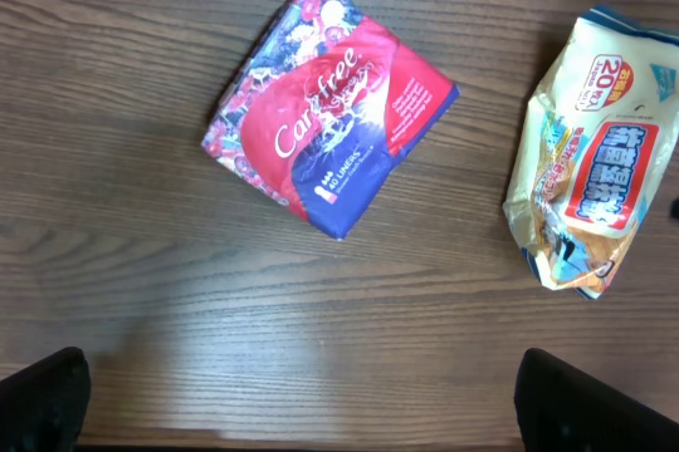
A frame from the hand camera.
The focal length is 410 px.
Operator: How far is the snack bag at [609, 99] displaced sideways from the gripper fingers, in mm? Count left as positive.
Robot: -229
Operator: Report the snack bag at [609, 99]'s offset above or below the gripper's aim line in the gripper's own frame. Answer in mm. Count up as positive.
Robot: 26
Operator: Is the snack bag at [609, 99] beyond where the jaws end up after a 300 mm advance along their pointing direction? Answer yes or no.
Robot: No
